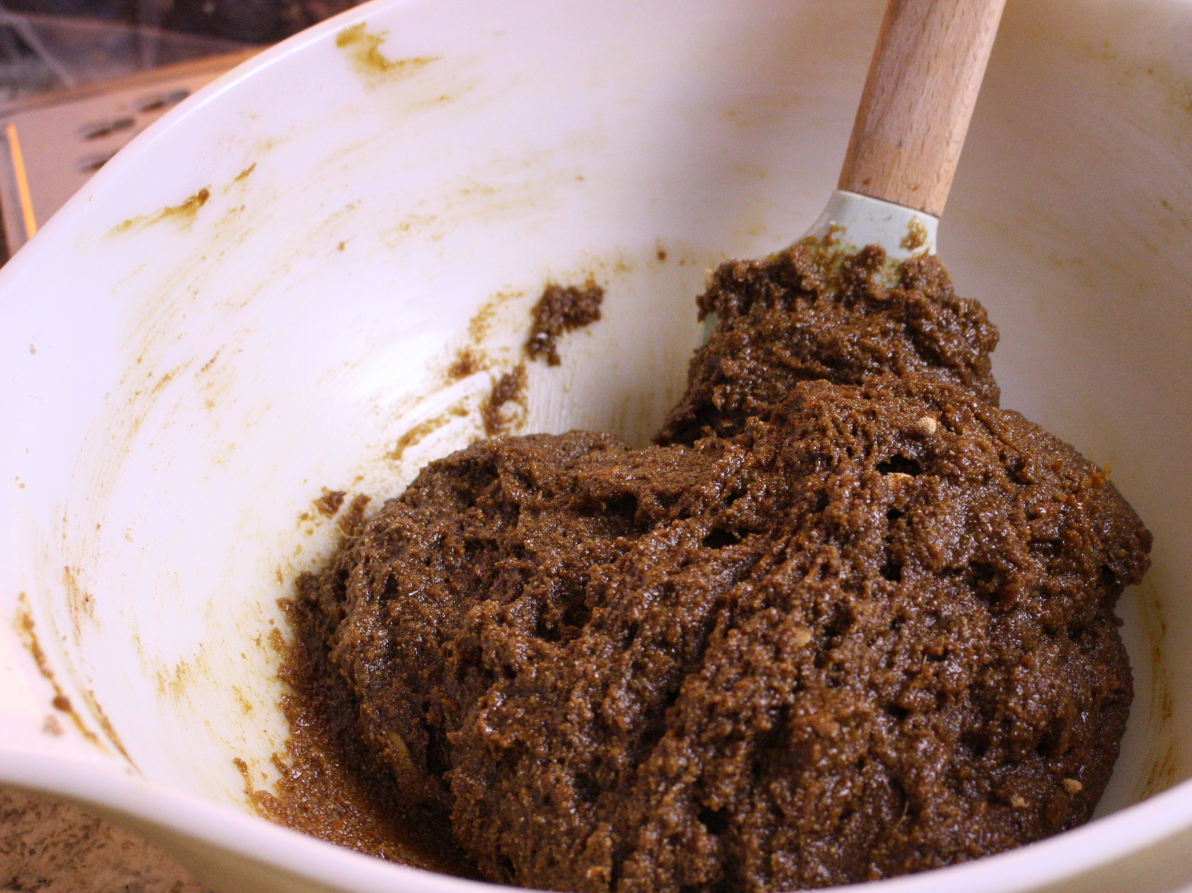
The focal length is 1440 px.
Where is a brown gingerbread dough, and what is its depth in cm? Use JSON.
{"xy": [746, 611], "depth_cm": 24.8}
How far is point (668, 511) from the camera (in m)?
0.272
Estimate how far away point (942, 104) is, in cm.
29.1
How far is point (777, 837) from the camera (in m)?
0.230
